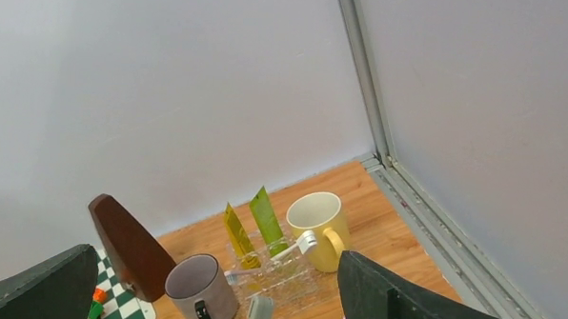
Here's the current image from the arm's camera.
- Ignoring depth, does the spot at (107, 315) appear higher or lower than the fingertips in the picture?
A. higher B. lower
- B.
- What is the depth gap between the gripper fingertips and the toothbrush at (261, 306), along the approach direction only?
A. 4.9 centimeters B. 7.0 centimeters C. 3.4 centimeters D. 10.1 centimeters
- D.
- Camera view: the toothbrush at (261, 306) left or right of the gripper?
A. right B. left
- A.
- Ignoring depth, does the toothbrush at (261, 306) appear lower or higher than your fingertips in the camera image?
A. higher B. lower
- B.
